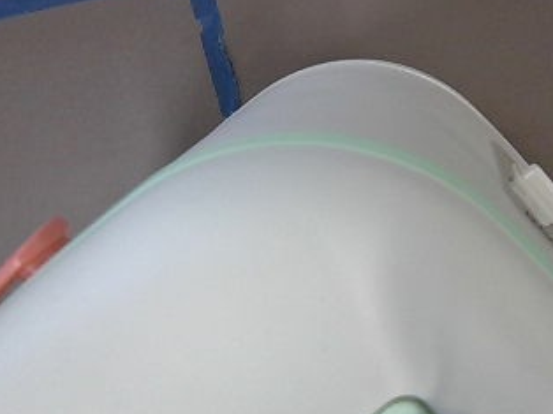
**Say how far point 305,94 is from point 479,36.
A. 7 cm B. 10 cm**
B. 10 cm

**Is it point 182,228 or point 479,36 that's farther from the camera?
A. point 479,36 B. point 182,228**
A. point 479,36

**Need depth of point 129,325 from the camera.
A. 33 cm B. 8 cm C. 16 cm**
C. 16 cm

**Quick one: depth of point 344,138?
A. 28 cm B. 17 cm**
B. 17 cm

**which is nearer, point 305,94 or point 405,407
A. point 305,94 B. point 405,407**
B. point 405,407

